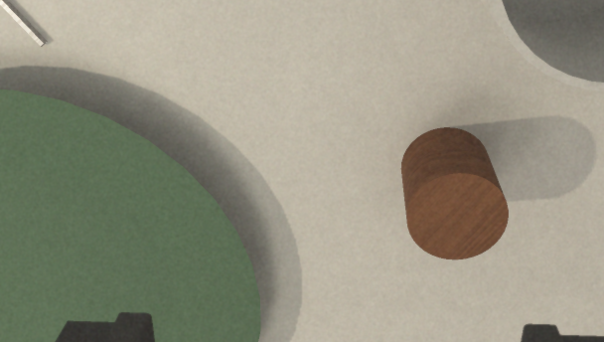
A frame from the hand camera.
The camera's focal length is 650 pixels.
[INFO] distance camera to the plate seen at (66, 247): 356 millimetres
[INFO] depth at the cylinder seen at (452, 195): 272 millimetres
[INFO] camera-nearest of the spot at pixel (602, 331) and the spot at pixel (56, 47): the spot at pixel (56, 47)
